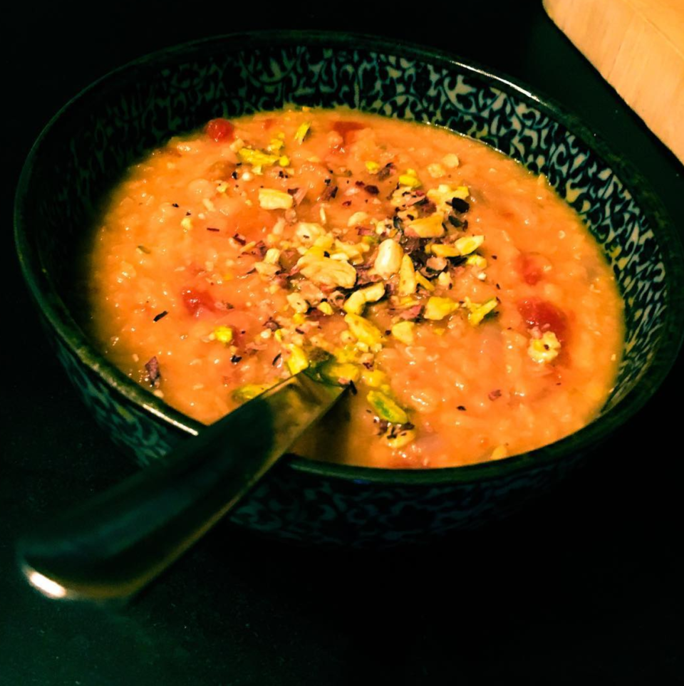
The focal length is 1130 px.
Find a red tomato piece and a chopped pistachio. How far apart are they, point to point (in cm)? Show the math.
Red tomato piece: at (543, 317), depth: about 30.7 cm
Chopped pistachio: at (327, 271), depth: about 30.1 cm
Gap across the image: about 6.0 cm
Depth gap = 30.7 - 30.1 = 0.6 cm
Straight-line distance = sqrt(gap across the image^2 + depth gap^2) = sqrt(6.0^2 + 0.6^2) = 6.0 cm
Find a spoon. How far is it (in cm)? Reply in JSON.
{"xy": [169, 501], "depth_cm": 20.4}
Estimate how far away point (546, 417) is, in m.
0.284
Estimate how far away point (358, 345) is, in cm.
28.7
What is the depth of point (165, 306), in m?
0.296
